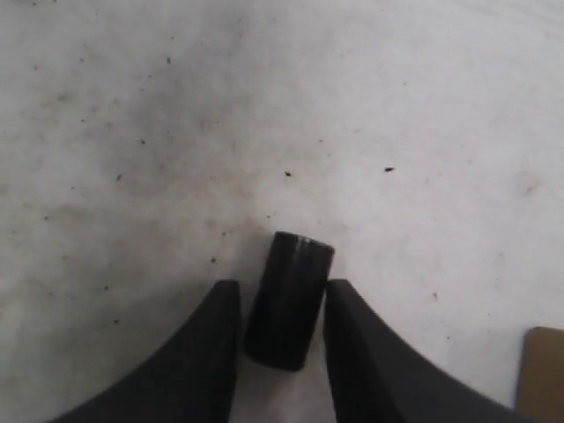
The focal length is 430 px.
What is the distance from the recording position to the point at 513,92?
153 millimetres

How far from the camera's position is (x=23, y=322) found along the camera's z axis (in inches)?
4.29

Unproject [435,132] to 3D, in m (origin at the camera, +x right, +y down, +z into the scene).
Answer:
(0.051, -0.020, 0.144)

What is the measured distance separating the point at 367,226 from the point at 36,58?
0.105 m

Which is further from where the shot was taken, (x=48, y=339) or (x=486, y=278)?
(x=486, y=278)

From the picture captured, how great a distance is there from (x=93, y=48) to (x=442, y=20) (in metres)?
0.112

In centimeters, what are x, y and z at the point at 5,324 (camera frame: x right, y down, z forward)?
(-6.9, 3.3, 10.8)

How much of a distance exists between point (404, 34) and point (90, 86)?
99 mm

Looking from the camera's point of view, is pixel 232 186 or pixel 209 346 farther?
pixel 232 186

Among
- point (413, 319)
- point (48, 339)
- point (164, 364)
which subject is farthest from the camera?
point (413, 319)

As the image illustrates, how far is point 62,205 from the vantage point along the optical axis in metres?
0.113

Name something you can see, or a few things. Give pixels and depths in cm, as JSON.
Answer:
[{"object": "black sleeve", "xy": [291, 310], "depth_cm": 10.9}]

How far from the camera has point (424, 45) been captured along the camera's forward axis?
0.145m

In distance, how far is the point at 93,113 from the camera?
0.385ft

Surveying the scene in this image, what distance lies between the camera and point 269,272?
113 mm

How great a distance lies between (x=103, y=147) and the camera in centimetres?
11.7

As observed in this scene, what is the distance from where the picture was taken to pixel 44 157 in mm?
113

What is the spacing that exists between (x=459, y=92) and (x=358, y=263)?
69 millimetres
